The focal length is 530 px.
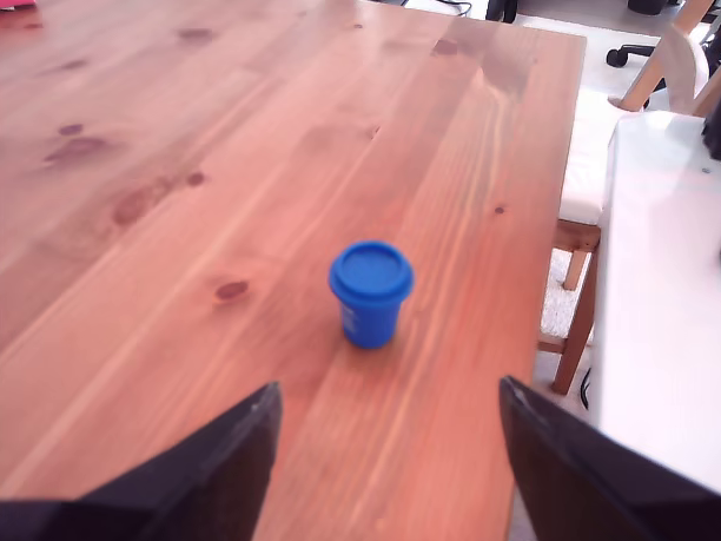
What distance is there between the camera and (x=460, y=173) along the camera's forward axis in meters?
0.352

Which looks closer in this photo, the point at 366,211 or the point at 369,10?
the point at 366,211

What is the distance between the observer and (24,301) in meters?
0.260

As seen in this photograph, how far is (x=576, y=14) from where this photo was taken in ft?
8.608

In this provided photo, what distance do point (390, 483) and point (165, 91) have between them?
0.346 meters

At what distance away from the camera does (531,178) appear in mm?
351

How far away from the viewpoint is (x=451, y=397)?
0.230m

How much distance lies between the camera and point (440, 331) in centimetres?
25.6

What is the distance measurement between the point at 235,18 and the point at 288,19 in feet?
0.168

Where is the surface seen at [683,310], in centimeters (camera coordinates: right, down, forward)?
(15.6, 1.9, 25.6)

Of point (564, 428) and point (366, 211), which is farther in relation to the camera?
point (366, 211)

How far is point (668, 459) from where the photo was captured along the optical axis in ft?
0.659

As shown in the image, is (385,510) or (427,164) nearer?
(385,510)

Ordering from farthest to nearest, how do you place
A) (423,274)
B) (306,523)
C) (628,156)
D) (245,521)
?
(628,156), (423,274), (306,523), (245,521)

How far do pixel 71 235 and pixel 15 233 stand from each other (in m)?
0.029

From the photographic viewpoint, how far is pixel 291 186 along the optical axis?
1.099ft

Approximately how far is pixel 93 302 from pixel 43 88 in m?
0.241

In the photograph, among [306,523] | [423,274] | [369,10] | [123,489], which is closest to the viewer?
[123,489]

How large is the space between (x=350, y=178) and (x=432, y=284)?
103 mm

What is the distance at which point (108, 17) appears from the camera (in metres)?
0.515

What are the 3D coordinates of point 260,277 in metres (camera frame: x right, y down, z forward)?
(-0.052, 0.004, 0.278)

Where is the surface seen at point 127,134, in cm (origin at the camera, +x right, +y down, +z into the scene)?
(-15.9, -9.3, 36.9)

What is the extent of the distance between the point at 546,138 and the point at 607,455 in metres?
0.339
